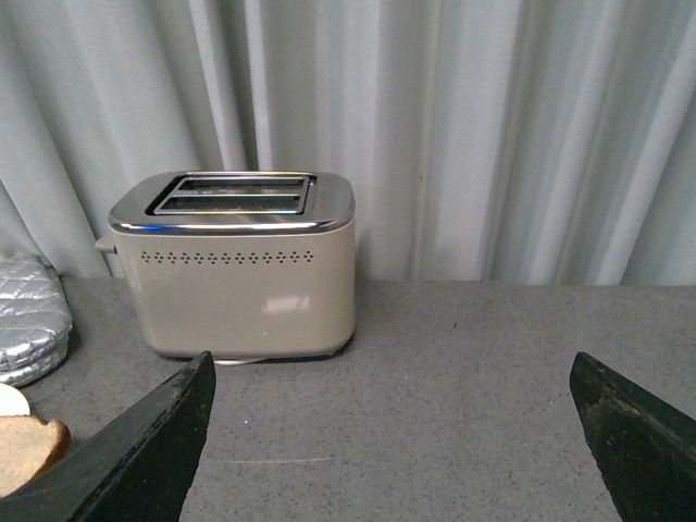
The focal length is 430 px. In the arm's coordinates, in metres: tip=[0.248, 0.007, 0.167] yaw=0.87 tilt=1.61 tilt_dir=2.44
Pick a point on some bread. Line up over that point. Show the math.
Bread: pixel (35, 443)
Where the gripper would land: below the image
Error right in the image: about -0.271 m
Error up in the image: about 0.161 m
Image right, in the arm's axes = (cos(yaw), sin(yaw)) = (cos(0.87), sin(0.87)) = (0.645, 0.764)
Image up, in the arm's axes = (-sin(yaw), cos(yaw)) = (-0.764, 0.645)
Move = error right * image right + error up * image up = -0.271 * (0.645, 0.764) + 0.161 * (-0.764, 0.645) = (-0.298, -0.103) m
Target = tip + move = (0.248, 0.007) + (-0.298, -0.103) = (-0.050, -0.096) m
Distance to move = sqrt((-0.298)^2 + (-0.103)^2) = 0.315 m
Lined up already (within 0.02 m)? 0.315 >= 0.02, so no
